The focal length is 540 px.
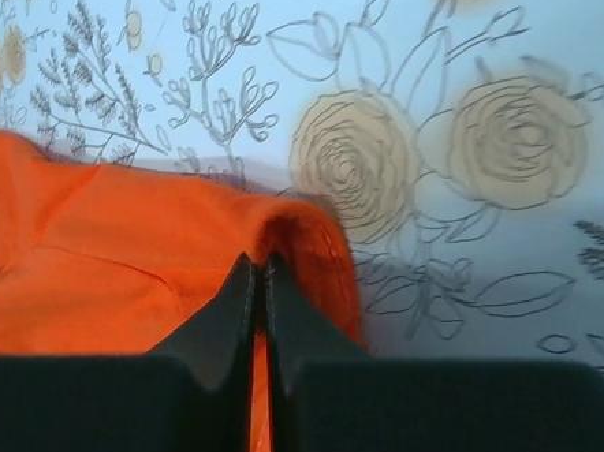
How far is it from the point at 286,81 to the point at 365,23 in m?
0.028

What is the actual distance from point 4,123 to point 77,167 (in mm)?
97

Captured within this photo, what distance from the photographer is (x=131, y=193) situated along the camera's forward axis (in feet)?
0.645

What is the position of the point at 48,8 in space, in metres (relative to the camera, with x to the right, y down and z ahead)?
(-0.117, -0.100, 0.233)

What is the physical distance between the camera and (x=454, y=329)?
0.403 feet

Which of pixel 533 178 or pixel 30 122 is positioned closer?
pixel 533 178

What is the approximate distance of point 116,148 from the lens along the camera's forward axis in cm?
21.0

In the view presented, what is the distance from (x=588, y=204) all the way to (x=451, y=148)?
2.8 cm

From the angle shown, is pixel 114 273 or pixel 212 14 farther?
pixel 114 273

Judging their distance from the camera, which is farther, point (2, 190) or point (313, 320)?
point (2, 190)

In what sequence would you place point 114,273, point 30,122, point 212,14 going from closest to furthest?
point 212,14
point 114,273
point 30,122

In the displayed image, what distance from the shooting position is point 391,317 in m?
0.134

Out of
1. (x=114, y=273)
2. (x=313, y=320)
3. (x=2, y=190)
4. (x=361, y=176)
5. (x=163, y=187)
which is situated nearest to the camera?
(x=313, y=320)

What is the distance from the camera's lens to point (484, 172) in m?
0.112

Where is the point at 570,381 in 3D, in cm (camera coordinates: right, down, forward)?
(1.6, 1.0, 3.5)

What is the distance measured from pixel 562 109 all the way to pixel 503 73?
13 mm

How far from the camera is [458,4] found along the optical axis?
0.109 meters

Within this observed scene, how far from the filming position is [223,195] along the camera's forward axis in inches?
6.34

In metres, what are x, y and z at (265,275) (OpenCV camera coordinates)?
(-0.009, 0.011, 0.127)

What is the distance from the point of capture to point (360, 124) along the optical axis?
131 millimetres

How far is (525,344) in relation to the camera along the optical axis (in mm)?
113

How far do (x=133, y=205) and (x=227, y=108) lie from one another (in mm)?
60

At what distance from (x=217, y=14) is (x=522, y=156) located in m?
0.099
